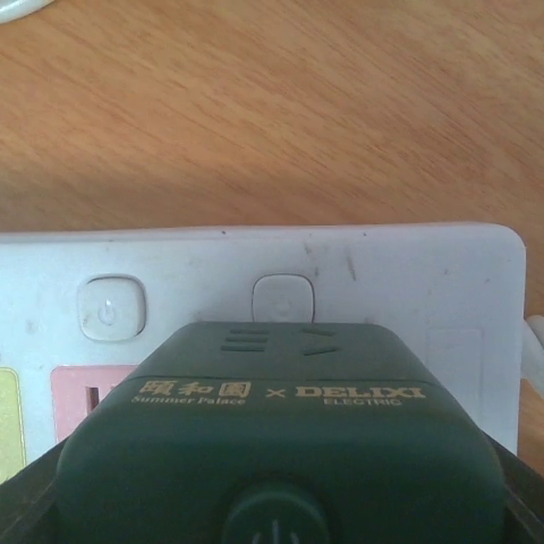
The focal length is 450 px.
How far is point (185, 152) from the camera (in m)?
0.134
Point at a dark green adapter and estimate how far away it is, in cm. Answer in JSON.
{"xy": [255, 433], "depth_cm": 5.4}
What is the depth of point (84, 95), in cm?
13.2
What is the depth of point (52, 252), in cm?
10.9
